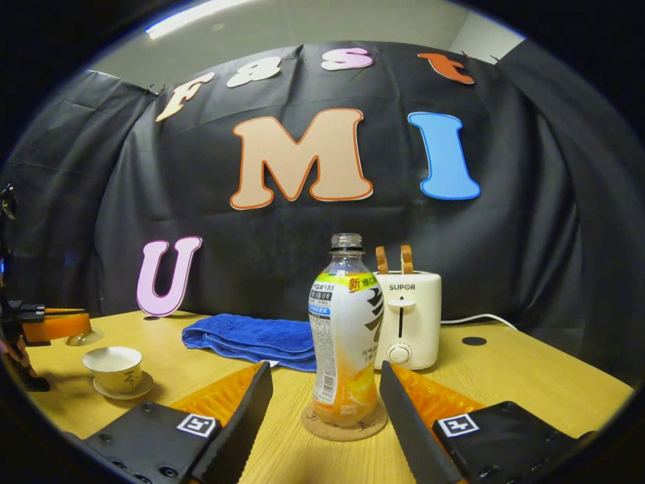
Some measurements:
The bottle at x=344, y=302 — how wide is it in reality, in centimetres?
4.5
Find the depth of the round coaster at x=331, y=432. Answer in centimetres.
14.7
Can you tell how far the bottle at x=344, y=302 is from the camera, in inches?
5.5
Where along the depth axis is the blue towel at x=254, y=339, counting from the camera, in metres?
0.334
